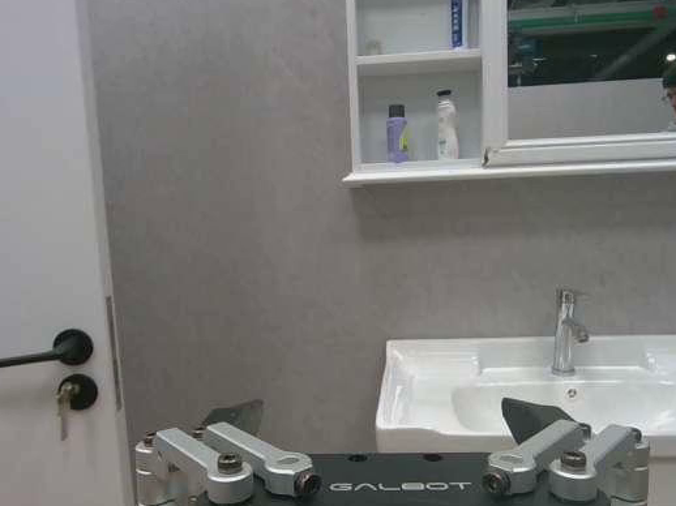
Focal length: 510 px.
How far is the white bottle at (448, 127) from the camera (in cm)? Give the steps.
Real size ≈ 14.3 cm
Edges: (448, 90), (448, 159)
Size in the image = 159 − 90 = 69 px
Distance = focal length × real size ÷ size in the image = 510 × 14.3 ÷ 69 = 105.7 cm
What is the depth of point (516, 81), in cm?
104.3
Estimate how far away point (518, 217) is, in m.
1.140
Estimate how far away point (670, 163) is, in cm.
99.9
